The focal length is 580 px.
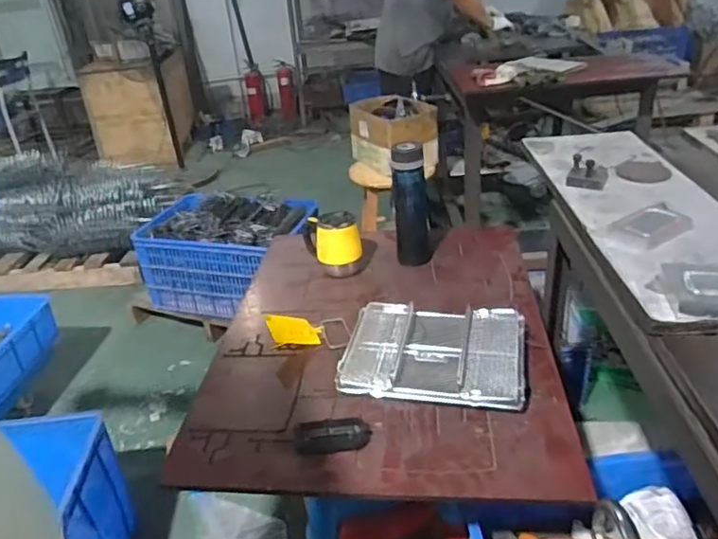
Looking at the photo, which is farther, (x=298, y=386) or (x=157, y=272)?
(x=157, y=272)

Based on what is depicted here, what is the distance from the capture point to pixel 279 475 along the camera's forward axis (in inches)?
35.24

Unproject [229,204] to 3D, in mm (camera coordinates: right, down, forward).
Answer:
(-496, -251, 2181)

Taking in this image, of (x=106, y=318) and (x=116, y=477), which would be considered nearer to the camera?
(x=116, y=477)

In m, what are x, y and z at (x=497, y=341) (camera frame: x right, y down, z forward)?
(0.245, 0.126, 1.058)

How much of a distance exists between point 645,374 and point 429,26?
2161 millimetres

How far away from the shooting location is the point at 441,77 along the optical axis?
8.195 feet

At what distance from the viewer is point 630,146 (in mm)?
1230

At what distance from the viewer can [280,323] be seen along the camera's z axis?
1.146 metres

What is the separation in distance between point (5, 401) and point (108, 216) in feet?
3.679

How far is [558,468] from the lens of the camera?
87.0 cm

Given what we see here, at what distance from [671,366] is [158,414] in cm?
159.4

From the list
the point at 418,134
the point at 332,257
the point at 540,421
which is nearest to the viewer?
the point at 540,421

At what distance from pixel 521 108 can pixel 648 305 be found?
183.6 centimetres

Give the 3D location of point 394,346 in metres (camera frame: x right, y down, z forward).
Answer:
(0.064, 0.138, 1.073)

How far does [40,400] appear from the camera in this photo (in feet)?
6.517

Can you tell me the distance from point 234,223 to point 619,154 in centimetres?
133.7

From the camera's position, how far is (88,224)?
2.658 metres

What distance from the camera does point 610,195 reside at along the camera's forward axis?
106.8 centimetres

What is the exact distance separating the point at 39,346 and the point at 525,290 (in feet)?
4.956

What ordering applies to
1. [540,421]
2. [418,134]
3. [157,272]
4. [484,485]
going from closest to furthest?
[484,485]
[540,421]
[418,134]
[157,272]

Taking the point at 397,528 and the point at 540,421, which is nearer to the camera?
the point at 540,421

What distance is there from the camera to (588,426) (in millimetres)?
1473
